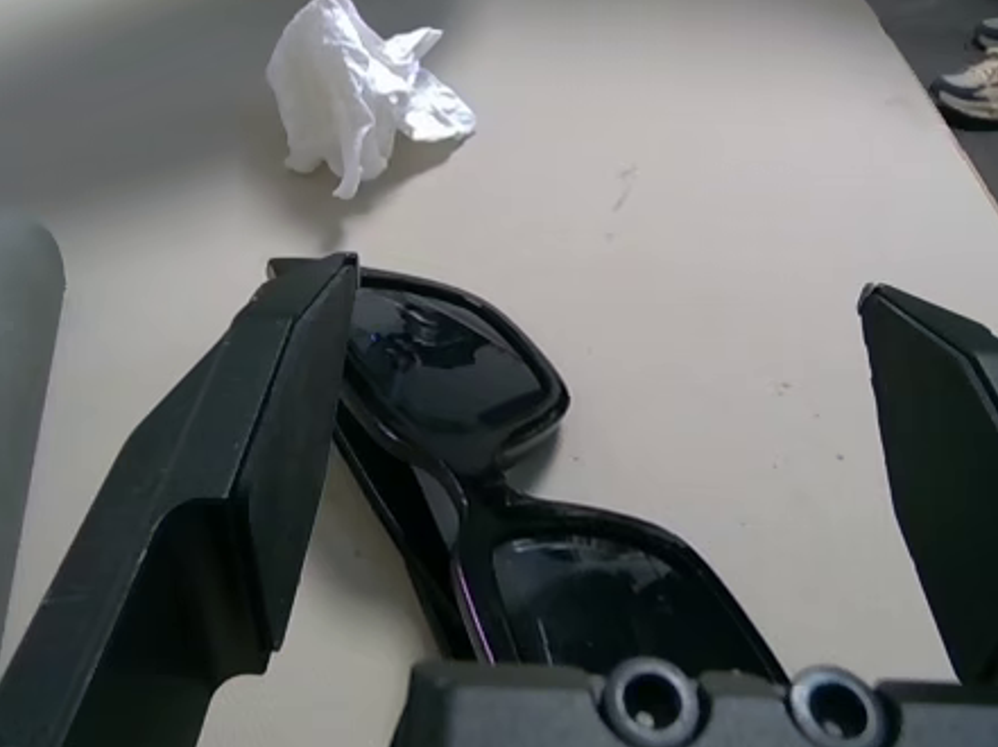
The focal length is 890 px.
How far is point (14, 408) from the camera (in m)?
0.173
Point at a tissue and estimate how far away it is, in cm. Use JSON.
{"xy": [351, 87], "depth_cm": 23.7}
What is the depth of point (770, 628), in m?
0.162
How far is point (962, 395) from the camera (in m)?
0.097
